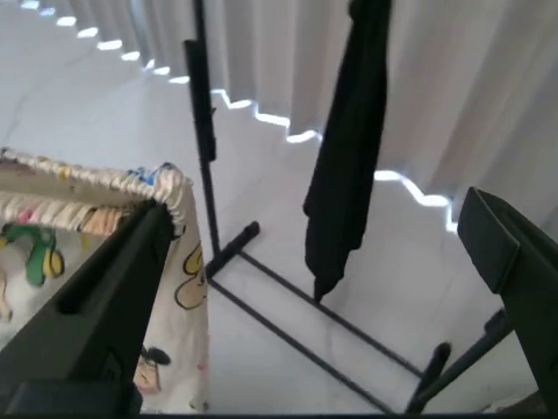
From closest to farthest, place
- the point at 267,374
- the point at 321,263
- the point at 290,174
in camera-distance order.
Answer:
the point at 321,263
the point at 267,374
the point at 290,174

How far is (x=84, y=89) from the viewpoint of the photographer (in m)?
1.79

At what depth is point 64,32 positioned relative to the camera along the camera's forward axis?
79.35 inches

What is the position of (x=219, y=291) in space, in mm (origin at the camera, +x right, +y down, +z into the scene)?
(-190, 263, 1205)

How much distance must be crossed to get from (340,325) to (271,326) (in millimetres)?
215

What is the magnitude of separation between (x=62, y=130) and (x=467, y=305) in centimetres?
172.2

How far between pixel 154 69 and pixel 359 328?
61.52 inches

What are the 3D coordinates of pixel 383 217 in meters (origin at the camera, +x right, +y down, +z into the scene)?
(0.388, 0.029, 1.376)

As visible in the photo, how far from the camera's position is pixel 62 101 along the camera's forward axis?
5.684 feet

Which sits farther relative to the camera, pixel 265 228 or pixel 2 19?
pixel 2 19

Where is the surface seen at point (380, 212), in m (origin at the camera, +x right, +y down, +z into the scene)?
(0.383, 0.011, 1.390)

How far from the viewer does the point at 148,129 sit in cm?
164.5

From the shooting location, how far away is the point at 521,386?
1.05 m

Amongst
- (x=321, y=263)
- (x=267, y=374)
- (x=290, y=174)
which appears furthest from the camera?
(x=290, y=174)

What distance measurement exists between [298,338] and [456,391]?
47.7cm

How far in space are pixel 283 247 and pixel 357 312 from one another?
338 millimetres

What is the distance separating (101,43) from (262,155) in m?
1.15

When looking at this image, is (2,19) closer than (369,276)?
No

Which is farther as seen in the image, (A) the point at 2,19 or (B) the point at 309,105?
(A) the point at 2,19

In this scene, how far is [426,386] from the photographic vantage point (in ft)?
3.42

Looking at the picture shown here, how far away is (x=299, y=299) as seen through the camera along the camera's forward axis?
1.21 metres

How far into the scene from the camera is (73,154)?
5.028 ft

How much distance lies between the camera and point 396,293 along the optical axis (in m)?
1.23
